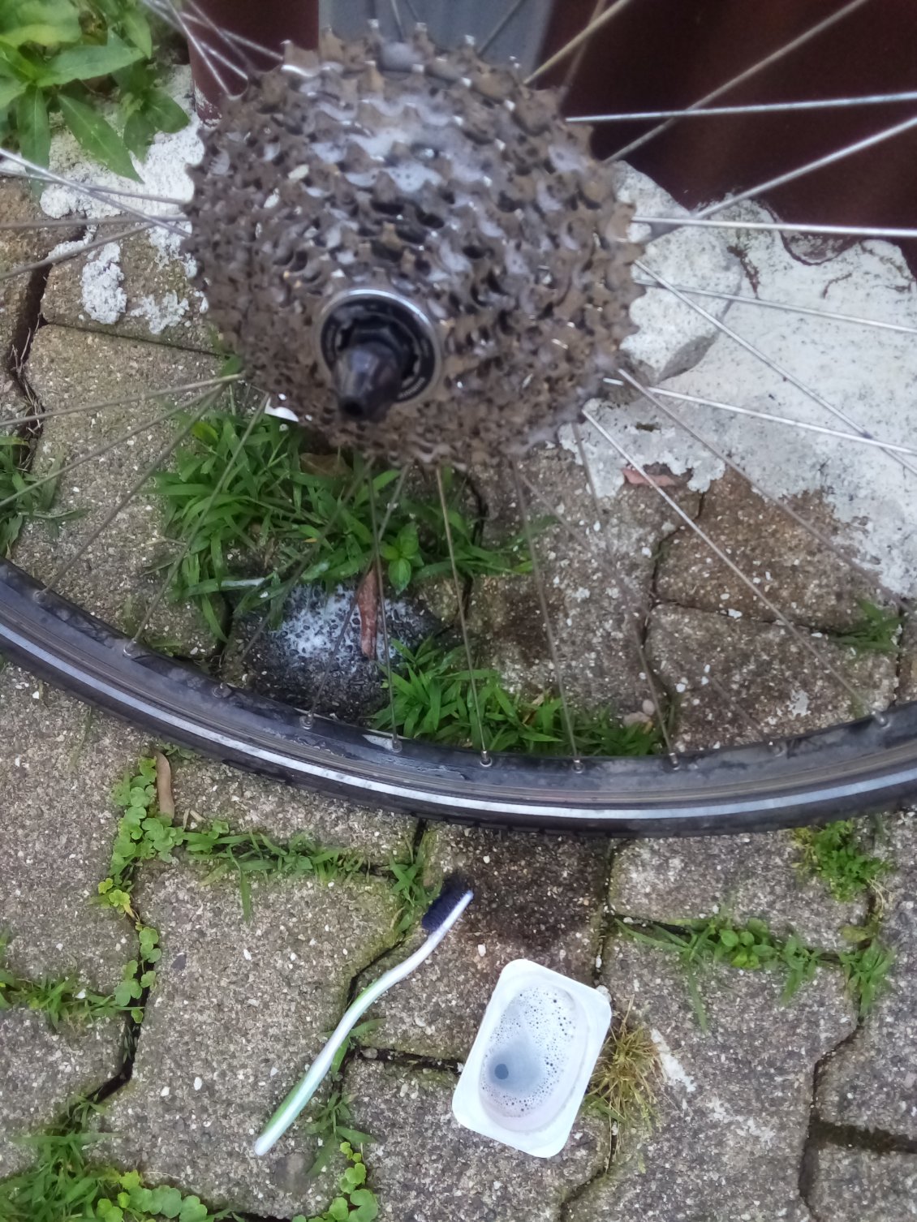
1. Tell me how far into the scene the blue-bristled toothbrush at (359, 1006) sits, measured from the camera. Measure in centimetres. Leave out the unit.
74.0
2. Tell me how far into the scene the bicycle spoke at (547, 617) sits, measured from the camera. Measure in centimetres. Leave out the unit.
72.5
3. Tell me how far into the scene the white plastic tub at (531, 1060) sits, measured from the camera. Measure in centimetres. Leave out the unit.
74.4
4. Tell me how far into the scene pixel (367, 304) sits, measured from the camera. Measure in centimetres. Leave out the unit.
53.3
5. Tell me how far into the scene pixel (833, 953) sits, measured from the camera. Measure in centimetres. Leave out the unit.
74.4
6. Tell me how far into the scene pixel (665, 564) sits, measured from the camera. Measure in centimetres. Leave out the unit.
76.2
